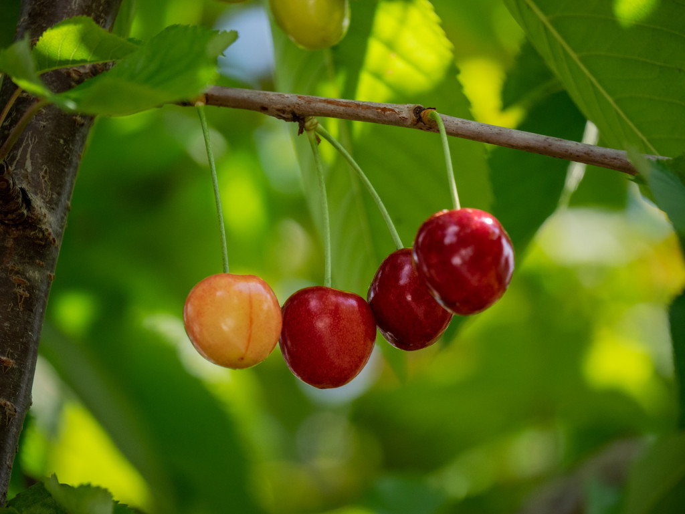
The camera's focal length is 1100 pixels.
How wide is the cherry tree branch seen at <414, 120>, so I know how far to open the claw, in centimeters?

0.5 centimeters.

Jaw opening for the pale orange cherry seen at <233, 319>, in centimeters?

2.2 centimeters.

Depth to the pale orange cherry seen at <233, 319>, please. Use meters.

0.249 meters.

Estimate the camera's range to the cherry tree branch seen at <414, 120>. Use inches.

9.8 inches.

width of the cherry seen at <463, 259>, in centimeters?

2.2 centimeters.

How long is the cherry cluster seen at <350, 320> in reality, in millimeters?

75 millimeters.

